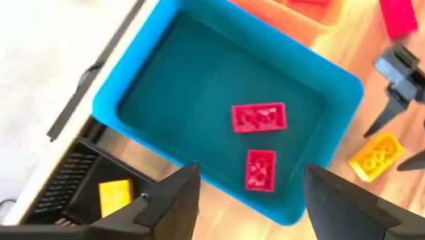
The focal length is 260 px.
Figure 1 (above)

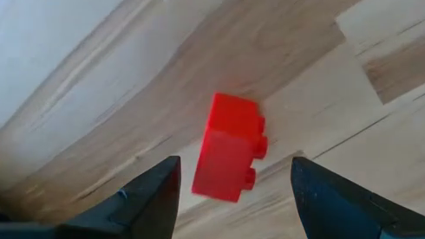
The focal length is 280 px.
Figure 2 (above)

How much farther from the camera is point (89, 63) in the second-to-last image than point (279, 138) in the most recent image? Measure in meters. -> 1.14 m
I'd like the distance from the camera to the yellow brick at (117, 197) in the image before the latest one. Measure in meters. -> 0.31 m
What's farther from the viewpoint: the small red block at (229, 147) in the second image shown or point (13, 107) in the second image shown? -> Point (13, 107) in the second image shown
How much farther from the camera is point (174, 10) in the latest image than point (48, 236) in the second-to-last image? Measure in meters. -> 0.08 m
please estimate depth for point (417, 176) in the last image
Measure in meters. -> 0.14 m
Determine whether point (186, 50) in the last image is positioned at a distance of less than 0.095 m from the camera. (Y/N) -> N
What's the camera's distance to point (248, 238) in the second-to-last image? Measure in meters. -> 0.33 m
